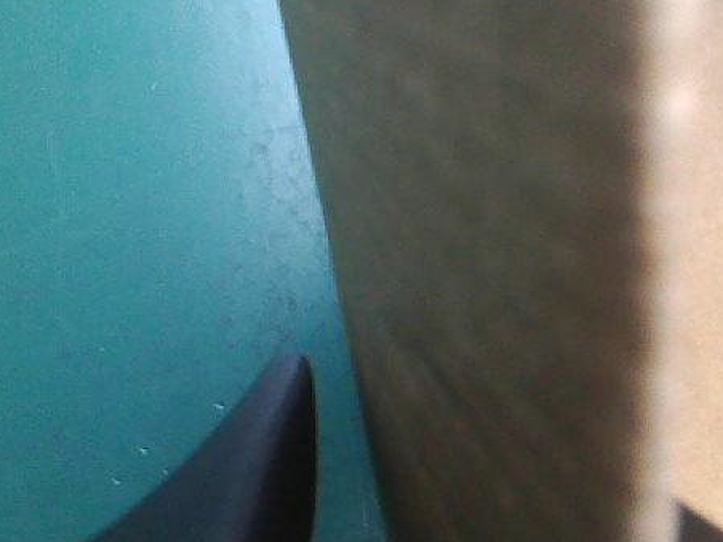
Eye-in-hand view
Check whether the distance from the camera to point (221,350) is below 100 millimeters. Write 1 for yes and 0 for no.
0

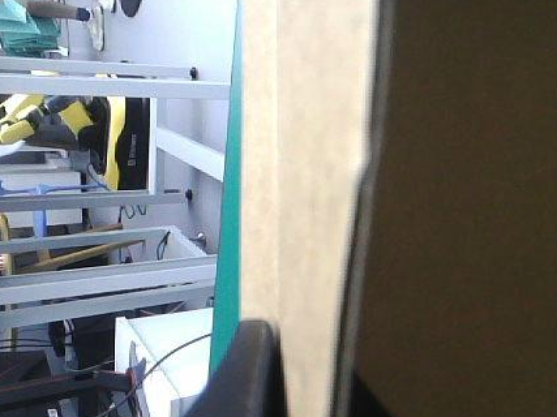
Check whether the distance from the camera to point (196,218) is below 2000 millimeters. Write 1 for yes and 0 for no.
0

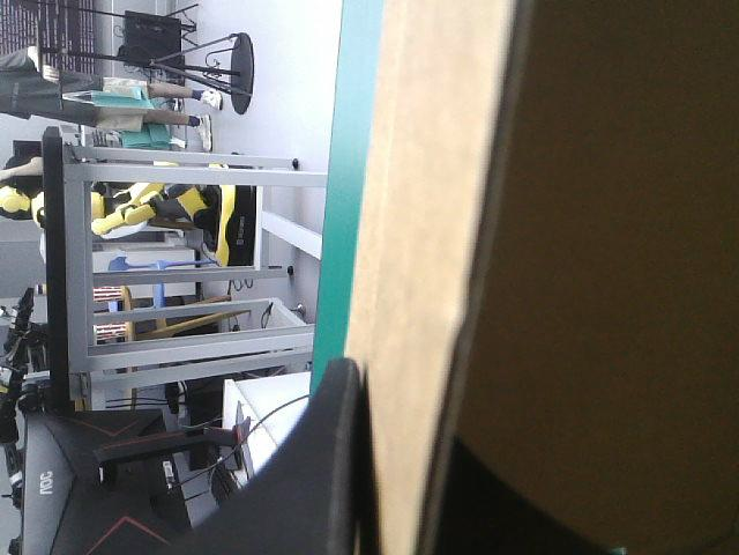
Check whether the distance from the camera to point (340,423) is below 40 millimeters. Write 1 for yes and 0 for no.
0

